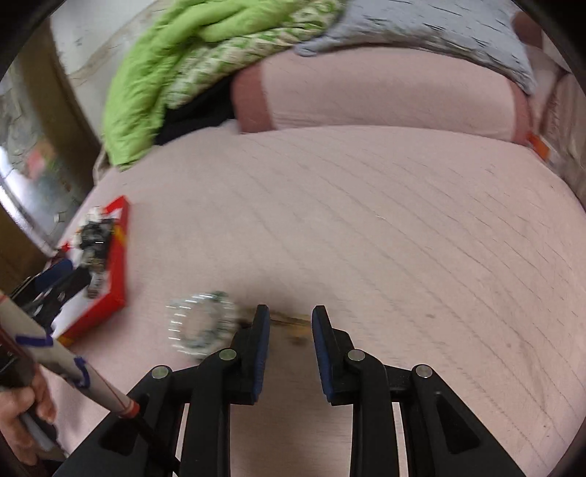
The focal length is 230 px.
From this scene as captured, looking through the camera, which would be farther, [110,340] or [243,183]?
[243,183]

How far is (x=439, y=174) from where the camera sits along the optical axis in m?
0.254

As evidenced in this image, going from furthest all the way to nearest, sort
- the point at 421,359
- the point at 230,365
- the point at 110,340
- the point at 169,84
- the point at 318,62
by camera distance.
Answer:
the point at 169,84 → the point at 318,62 → the point at 110,340 → the point at 421,359 → the point at 230,365

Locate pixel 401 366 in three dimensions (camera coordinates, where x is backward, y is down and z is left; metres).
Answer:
(-0.138, 0.085, -0.084)

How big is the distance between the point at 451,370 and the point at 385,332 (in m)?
0.067

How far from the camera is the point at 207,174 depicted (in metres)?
0.363

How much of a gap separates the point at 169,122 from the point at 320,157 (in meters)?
0.479

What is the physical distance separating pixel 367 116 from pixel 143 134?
1.889 ft

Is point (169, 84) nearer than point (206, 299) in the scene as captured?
No

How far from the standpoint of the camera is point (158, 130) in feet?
1.630

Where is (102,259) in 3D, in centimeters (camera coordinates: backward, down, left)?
(-24.5, 1.0, 27.3)

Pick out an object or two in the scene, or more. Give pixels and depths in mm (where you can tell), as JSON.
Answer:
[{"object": "glass door", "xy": [33, 161]}, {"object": "tray", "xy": [117, 272], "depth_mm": 228}]

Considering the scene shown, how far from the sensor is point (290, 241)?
0.230 meters

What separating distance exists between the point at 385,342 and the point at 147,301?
0.810 feet

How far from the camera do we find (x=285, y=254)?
0.222 metres

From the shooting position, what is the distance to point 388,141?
327 mm

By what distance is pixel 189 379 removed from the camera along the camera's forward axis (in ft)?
0.221

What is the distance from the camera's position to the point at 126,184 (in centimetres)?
43.0
